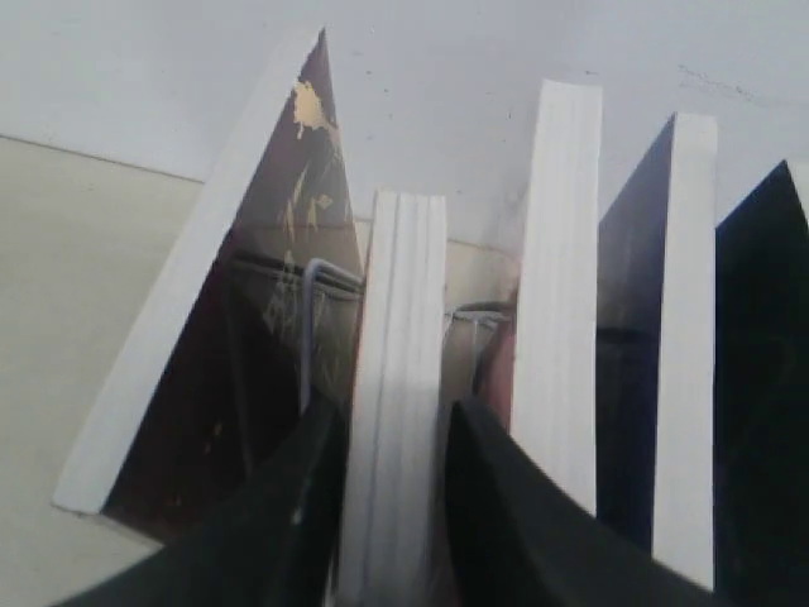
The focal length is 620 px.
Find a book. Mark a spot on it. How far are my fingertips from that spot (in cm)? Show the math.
Where the fingertips would meet: pixel (399, 443), depth ≈ 12.0 cm
Book: pixel (388, 505), depth ≈ 10.6 cm
Forward = object depth - fingertip depth = 10.6 - 12.0 = -1.4 cm
Right of the fingertips ≈ -0.2 cm
Down from the fingertips ≈ 0.6 cm
Straight-line distance = sqrt(forward^2 + right^2 + down^2) = sqrt((-1.4)^2 + (-0.2)^2 + 0.6^2) = 1.5 cm
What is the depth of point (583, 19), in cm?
25.8
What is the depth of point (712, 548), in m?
0.115
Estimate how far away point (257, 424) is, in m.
0.190
